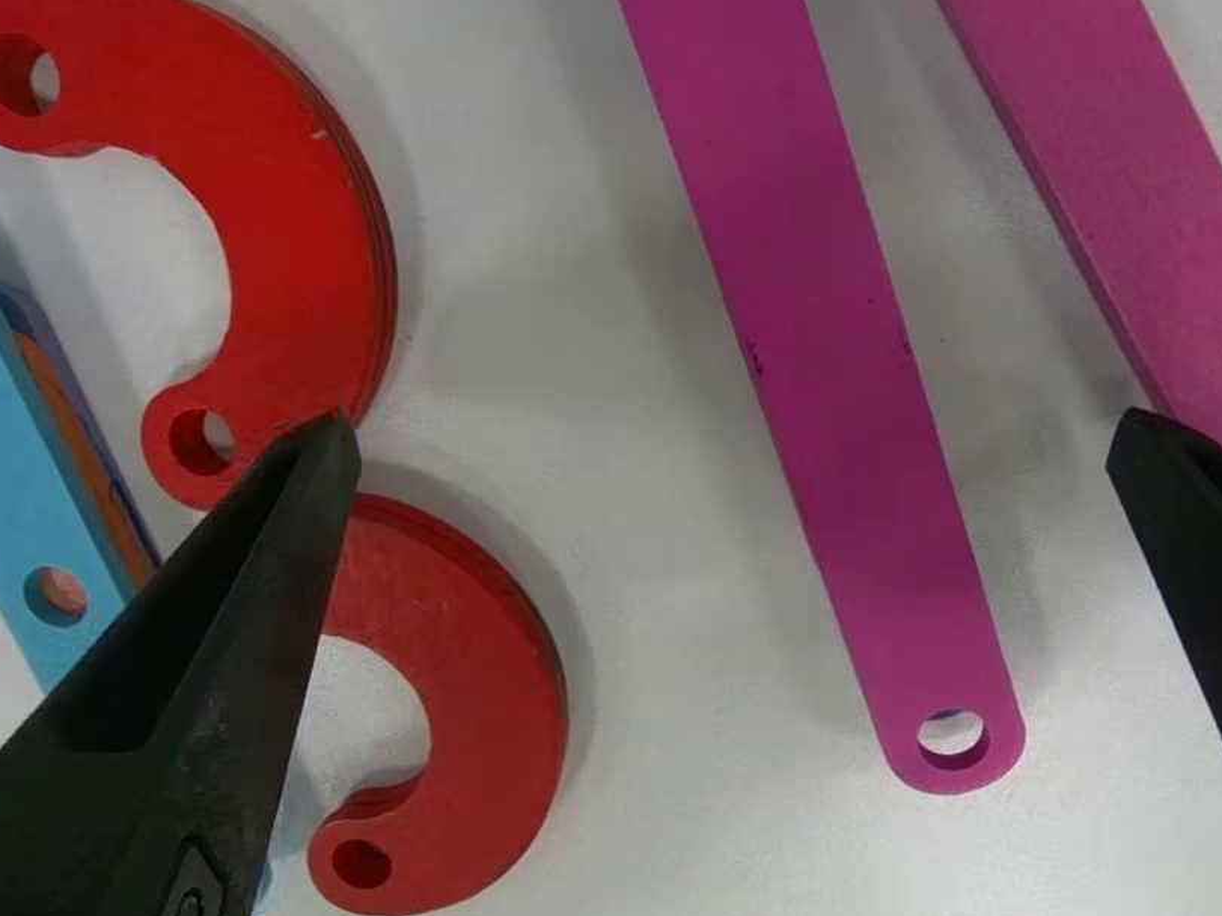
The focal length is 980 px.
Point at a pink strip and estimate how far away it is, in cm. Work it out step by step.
Location: (711, 2)
Opposite edges: (754, 380), (902, 329)
Apparent size = √((902 - 754)² + (380 - 329)²) = 157 px
Physical size ≈ 1.9 cm
Distance from the camera = focal length · physical size / apparent size = 980 · 1.9 / 157 = 11.9 cm
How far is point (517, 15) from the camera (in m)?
0.122
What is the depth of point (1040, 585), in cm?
13.8
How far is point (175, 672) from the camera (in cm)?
8.2
